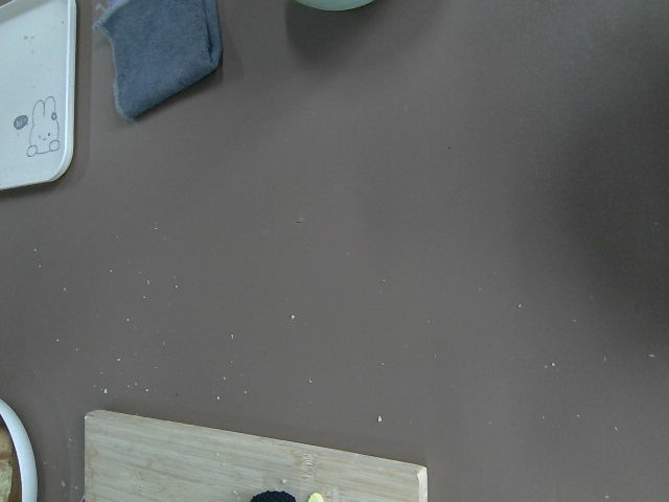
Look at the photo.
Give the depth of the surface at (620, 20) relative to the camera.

29 centimetres.

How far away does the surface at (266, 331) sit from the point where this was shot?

39 centimetres.

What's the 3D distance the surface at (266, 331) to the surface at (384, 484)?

14 centimetres.

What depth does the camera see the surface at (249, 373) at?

40 centimetres.

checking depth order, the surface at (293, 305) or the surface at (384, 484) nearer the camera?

The surface at (384, 484).

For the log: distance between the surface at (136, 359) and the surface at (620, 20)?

46 centimetres.

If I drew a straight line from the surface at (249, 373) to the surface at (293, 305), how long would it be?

7 centimetres.

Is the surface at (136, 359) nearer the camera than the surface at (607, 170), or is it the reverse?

The surface at (607, 170).

